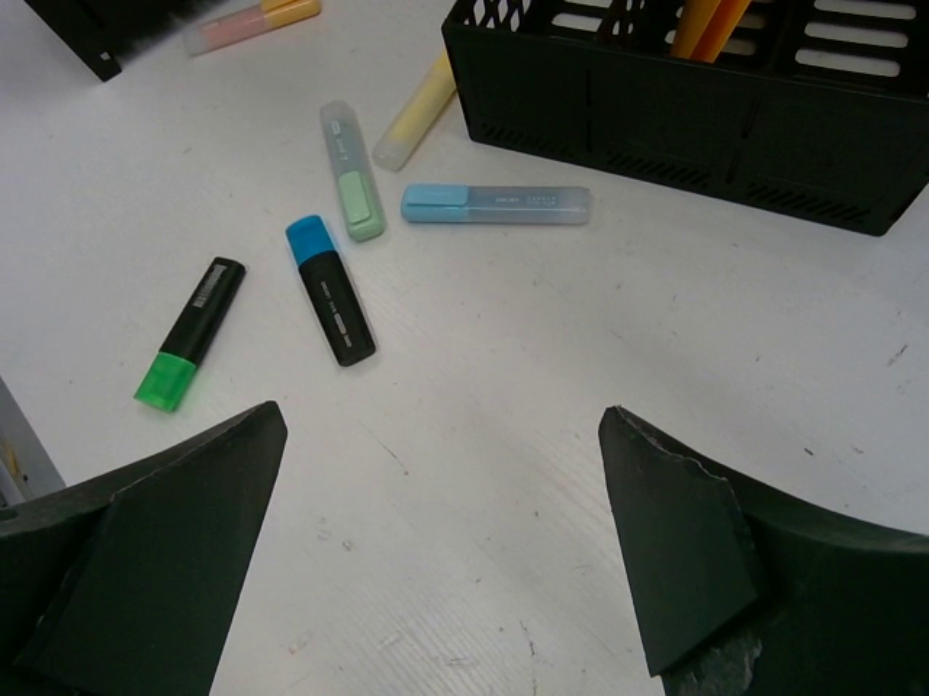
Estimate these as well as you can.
1. Would a person carrying the light blue pen at x=427, y=202 over to the green cap at x=169, y=376 have to move it toward the right or the left side of the photo?
[A] left [B] right
A
2. From what you can see on screen, is the light blue pen at x=427, y=202 up or down from the green cap at x=169, y=376?
[A] up [B] down
A
3. Which way, left or right, should the green cap at x=169, y=376 be dragged across the image to reach the blue-capped black highlighter at x=327, y=283?
[A] right [B] left
A
